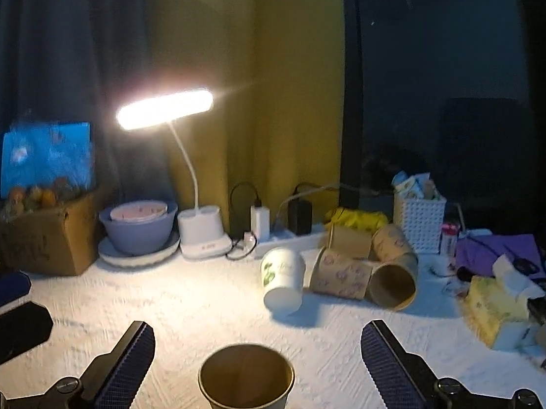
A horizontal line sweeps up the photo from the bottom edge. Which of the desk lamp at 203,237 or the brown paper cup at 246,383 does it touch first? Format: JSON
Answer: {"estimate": "the brown paper cup"}
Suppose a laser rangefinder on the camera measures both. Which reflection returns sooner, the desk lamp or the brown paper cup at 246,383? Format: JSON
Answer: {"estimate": "the brown paper cup"}
